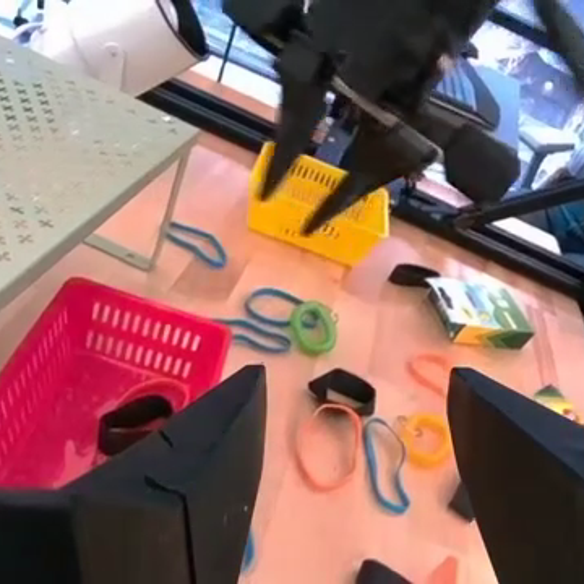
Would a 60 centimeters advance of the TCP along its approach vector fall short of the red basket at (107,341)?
no

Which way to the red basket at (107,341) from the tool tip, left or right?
left

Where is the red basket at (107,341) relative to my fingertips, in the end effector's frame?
left 14.9 centimeters / down 9.9 centimeters / forward 23.8 centimeters

